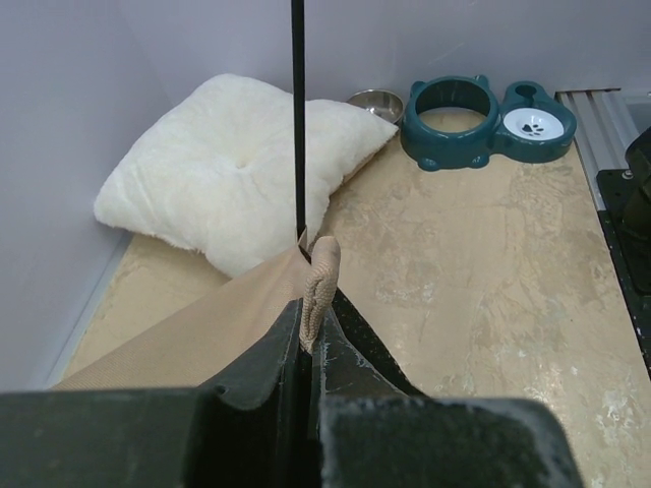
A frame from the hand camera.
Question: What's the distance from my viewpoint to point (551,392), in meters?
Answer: 0.418

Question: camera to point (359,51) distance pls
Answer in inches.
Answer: 26.7

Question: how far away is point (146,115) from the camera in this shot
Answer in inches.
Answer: 29.2

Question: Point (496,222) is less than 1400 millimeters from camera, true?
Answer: Yes

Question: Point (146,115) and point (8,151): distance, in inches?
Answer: 11.2

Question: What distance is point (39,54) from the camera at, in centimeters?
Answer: 53.3

